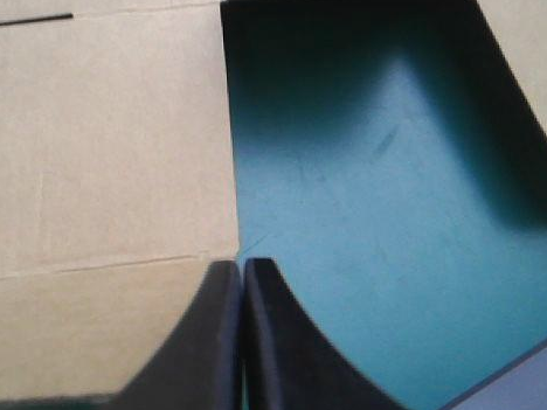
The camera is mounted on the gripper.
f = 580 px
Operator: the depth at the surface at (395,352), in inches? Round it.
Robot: 10
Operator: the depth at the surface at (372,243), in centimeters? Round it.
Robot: 25
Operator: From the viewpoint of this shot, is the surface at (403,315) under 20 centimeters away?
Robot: No.
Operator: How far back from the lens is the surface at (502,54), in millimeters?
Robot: 272
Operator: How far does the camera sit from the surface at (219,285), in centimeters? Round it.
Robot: 10
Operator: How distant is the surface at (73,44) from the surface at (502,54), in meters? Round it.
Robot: 0.19
